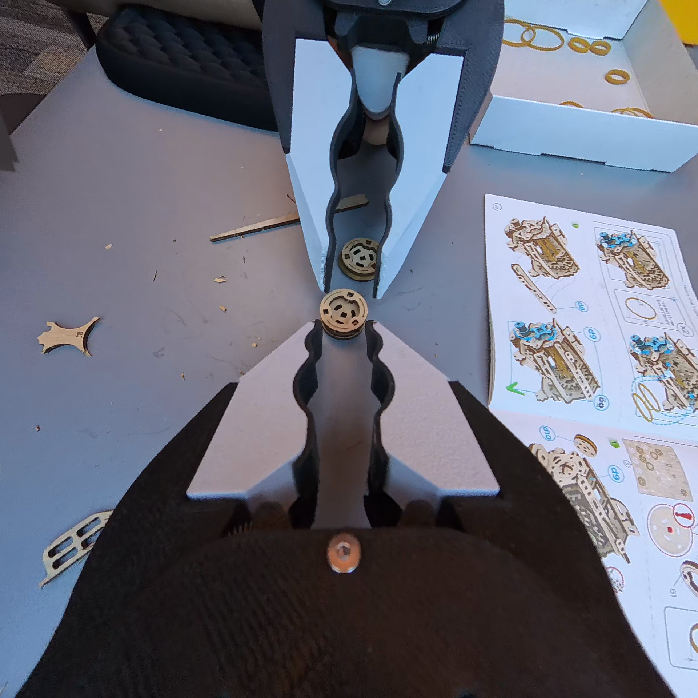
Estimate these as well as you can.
Who is nearer to the camera, point x=591, y=437 or point x=183, y=200? Point x=591, y=437
Can you measure point x=591, y=437 to point x=164, y=229? 27.1 centimetres
Let me know the depth of point x=164, y=229. 17.9 centimetres
